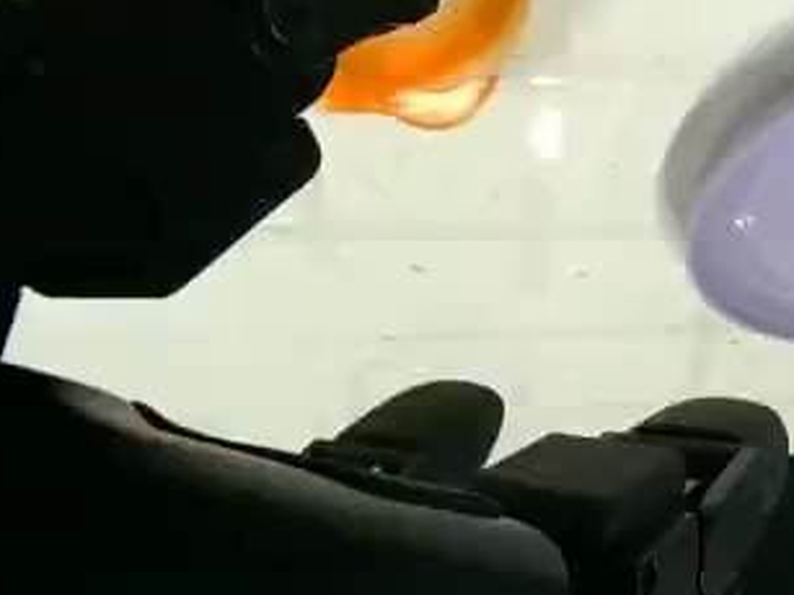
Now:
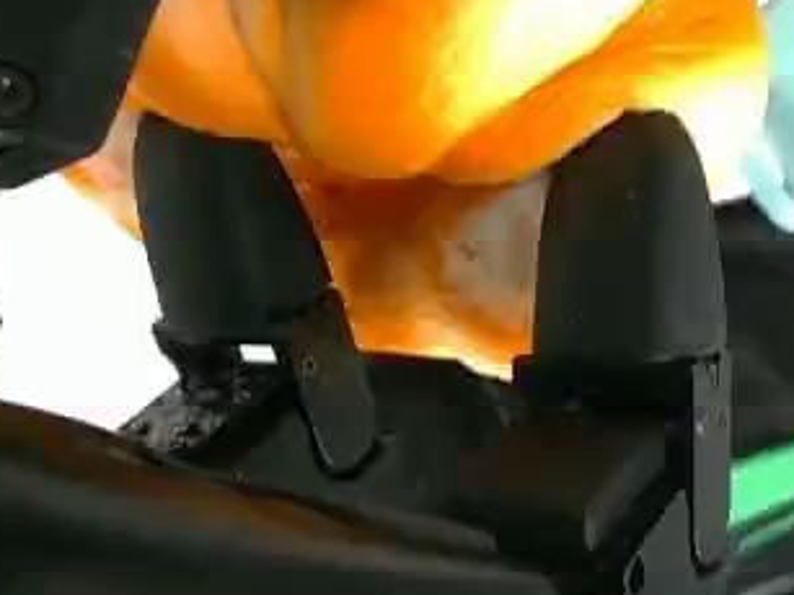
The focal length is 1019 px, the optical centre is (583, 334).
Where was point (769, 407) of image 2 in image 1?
out of view
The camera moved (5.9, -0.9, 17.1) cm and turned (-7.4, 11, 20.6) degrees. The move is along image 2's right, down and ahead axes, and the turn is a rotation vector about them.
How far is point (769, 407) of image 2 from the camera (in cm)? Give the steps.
In image 1: out of view, so can't triangulate
Estimated depth ~ 84.5 cm
